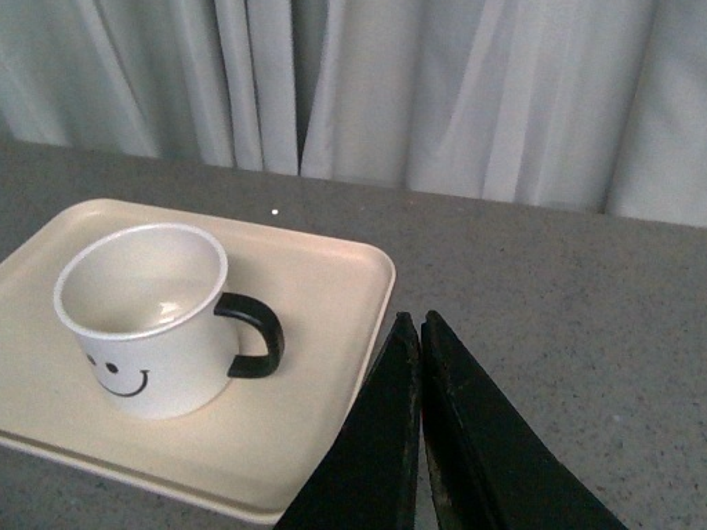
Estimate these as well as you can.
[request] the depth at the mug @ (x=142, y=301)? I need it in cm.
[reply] Roughly 35.9 centimetres.
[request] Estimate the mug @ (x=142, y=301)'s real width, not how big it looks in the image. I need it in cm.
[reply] Roughly 8.3 centimetres.
